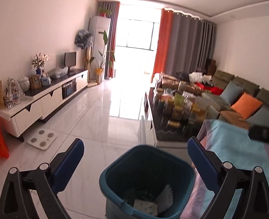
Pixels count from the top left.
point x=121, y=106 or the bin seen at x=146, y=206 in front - the bin seen at x=146, y=206
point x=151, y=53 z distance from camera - 358 centimetres
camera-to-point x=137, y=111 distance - 213 centimetres
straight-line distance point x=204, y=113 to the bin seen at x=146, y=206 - 99 centimetres
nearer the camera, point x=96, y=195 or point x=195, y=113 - point x=96, y=195
